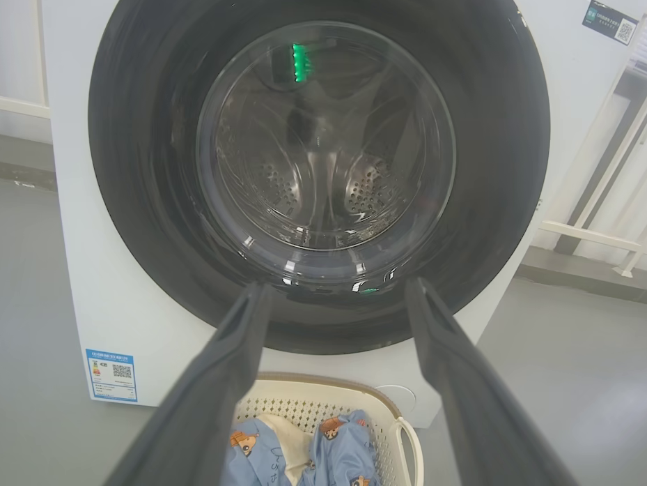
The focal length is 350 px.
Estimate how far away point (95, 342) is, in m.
0.482
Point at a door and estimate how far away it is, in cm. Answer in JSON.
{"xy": [494, 159], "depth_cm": 37.5}
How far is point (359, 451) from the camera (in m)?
0.474
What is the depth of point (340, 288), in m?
0.467
